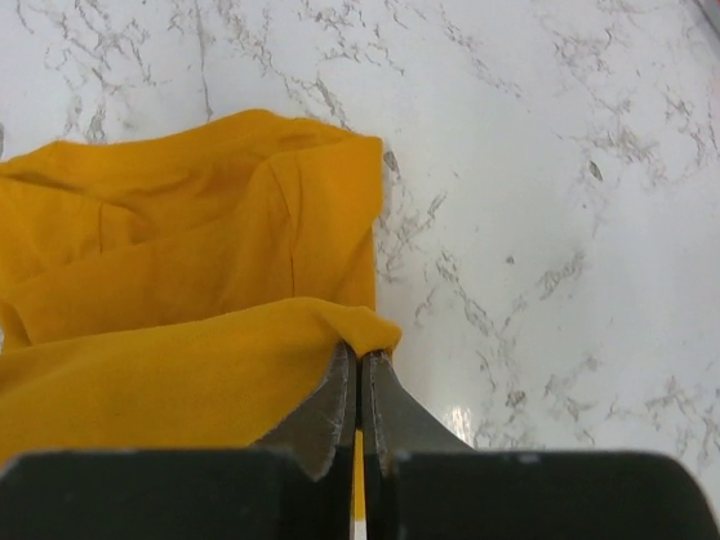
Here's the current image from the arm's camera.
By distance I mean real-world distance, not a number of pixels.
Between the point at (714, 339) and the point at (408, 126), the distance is 22.6 cm.
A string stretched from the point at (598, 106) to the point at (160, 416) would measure 31.2 cm.
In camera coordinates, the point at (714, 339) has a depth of 29.3 cm.
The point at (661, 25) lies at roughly 33.4 cm from the camera.
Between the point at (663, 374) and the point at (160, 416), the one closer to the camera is the point at (160, 416).
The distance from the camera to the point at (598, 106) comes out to 32.4 cm.
